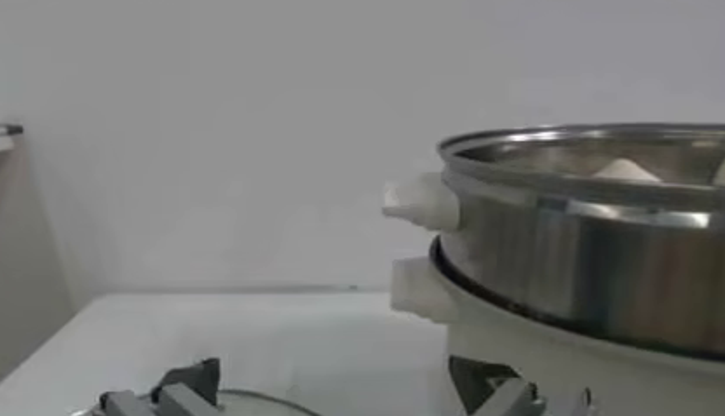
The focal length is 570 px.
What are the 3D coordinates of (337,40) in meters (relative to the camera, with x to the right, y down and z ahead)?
(-0.031, -0.191, 0.665)

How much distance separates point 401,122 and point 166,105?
28.2 centimetres

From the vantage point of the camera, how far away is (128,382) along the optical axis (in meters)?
0.50

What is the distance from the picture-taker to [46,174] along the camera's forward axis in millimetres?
690

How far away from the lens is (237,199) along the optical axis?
2.306ft

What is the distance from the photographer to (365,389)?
501 millimetres

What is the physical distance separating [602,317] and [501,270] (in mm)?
57

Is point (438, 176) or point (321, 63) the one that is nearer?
point (438, 176)

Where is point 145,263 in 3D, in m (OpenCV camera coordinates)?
(-0.282, 0.072, 0.717)

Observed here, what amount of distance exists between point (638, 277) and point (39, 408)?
46.7 cm

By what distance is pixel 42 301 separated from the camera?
72.3cm

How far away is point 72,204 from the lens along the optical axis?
2.291 ft

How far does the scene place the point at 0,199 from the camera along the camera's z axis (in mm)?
694

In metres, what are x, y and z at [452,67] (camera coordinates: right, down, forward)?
(0.100, -0.160, 0.673)

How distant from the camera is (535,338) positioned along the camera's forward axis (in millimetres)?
289

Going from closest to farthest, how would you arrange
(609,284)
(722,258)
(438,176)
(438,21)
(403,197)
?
(722,258) < (609,284) < (403,197) < (438,176) < (438,21)

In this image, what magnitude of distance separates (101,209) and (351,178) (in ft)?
1.05

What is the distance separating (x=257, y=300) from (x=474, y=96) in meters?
0.35

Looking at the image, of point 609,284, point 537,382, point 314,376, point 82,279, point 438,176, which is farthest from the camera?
point 82,279

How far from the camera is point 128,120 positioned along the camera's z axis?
0.68m

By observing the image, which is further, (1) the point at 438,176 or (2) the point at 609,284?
(1) the point at 438,176

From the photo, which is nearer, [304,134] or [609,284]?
[609,284]

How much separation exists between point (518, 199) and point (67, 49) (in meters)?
0.60
